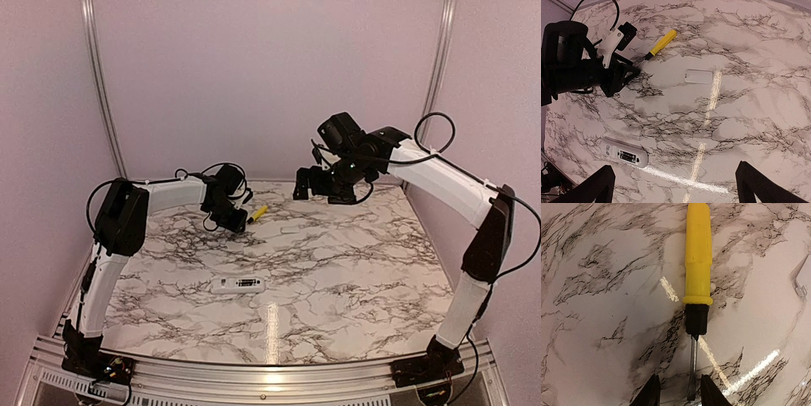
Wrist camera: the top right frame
the camera and the remote control at x=623, y=153 more than 10 centimetres apart? Yes or no?
yes
Give me the range from the camera to the small white plate at x=699, y=76. Use cm. No need to be exact.
31 centimetres
Distance between the small white plate at x=699, y=76 and the remote control at x=623, y=153 please
Use cm. No need to be exact.
26 centimetres
Guess how far the spot at pixel x=786, y=72 is from the lens. Use cm. No need to be exact.
26 centimetres
